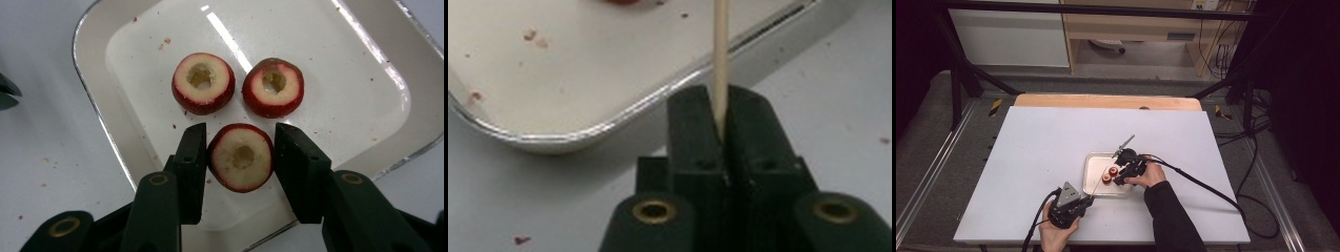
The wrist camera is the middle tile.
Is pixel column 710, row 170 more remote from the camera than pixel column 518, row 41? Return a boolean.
False
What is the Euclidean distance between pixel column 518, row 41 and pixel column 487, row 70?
14 mm.
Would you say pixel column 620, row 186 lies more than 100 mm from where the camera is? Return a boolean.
True
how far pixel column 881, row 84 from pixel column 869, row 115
15 mm.
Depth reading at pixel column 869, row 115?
164 mm.
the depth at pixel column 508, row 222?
130 mm.
